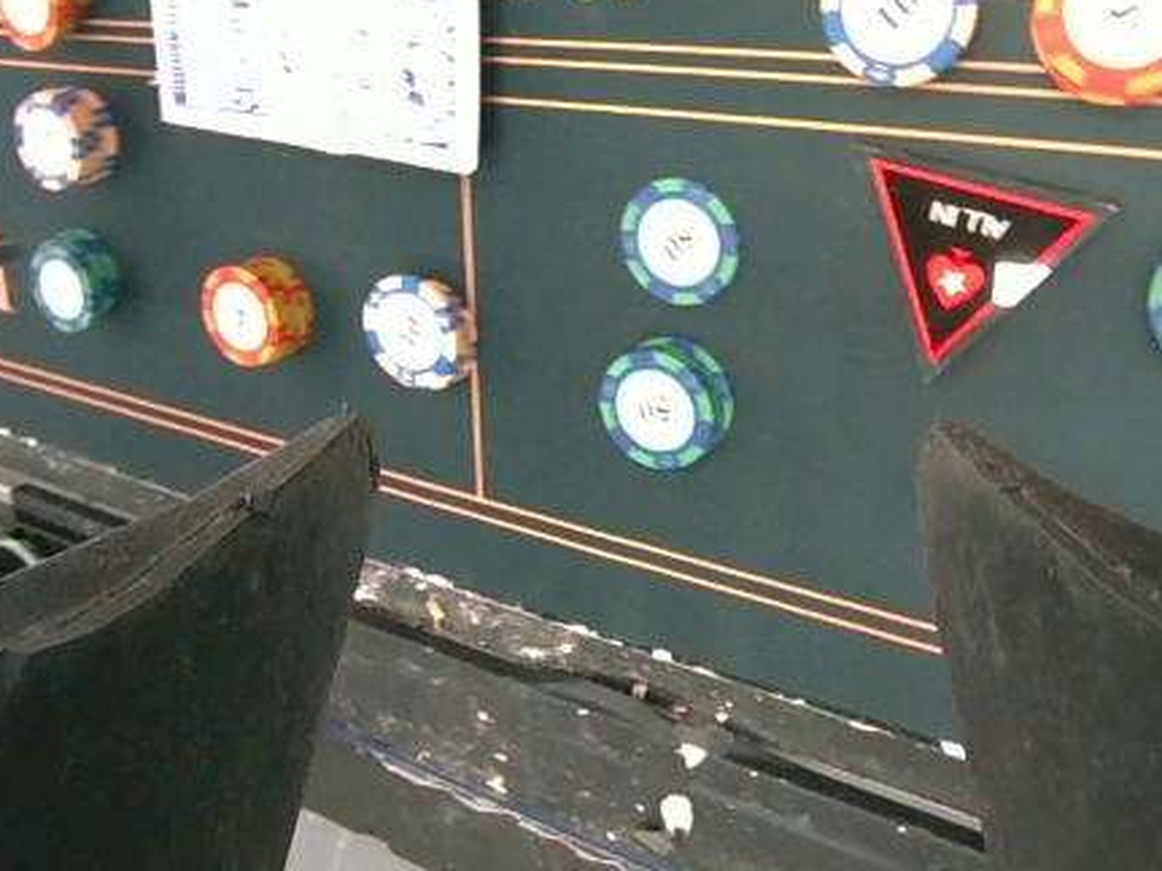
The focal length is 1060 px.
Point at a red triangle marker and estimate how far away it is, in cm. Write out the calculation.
Position in the image: (982, 235)
Opposite edges: (899, 265), (1115, 205)
Apparent size = sqrt((1115 - 899)^2 + (265 - 205)^2) = 224 px
Real size: about 5.7 cm
Depth = focal length * real size / apparent size = 1060 * 5.7 / 224 = 27.0 cm
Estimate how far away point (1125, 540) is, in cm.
9.8
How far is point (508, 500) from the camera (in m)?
0.39
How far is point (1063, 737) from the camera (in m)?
0.10
